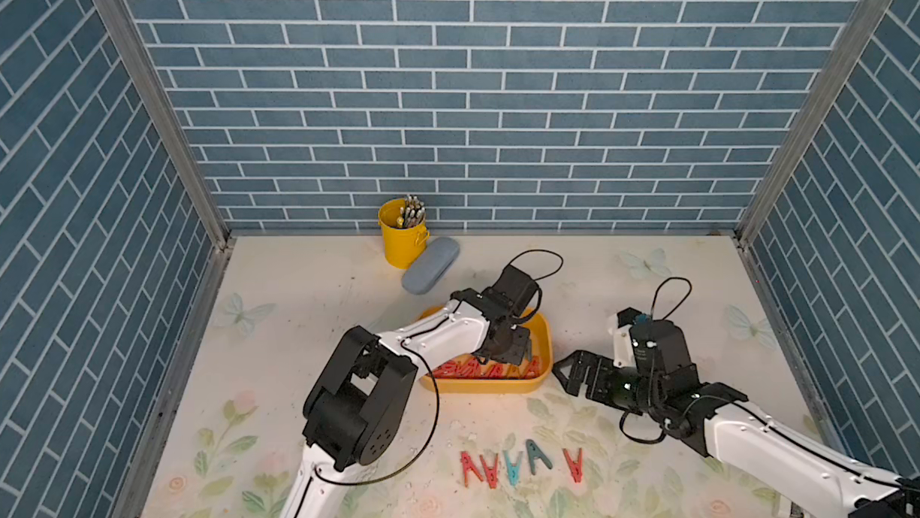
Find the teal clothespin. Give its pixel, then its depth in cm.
(535, 453), 90.7 cm
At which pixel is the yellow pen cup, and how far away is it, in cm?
(405, 234), 109.5 cm
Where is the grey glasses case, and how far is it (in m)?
(428, 269), 1.138 m
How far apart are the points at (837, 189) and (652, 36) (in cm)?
43.0
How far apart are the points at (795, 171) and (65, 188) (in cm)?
127.3
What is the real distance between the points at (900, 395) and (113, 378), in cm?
123.1
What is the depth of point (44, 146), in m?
0.745
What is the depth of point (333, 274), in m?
1.170
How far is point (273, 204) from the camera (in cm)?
121.1
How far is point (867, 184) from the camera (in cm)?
91.0
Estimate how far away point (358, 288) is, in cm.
113.7
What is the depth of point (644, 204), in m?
1.220
